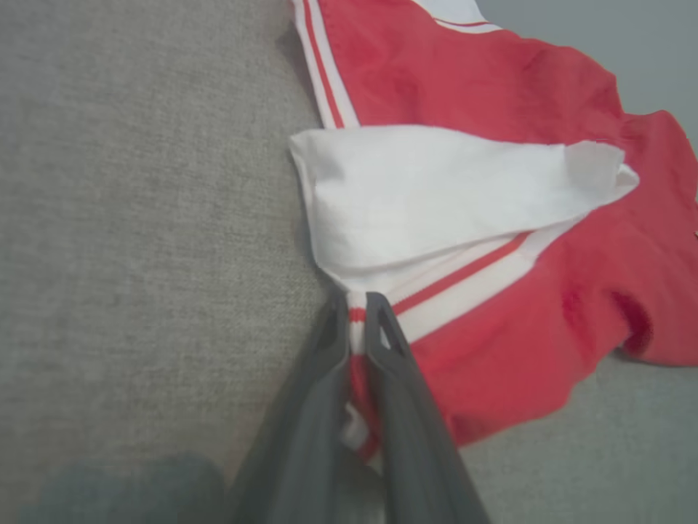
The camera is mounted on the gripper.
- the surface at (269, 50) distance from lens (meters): 0.150
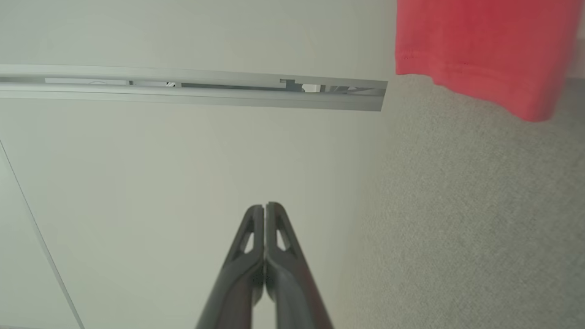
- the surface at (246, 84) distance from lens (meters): 0.734
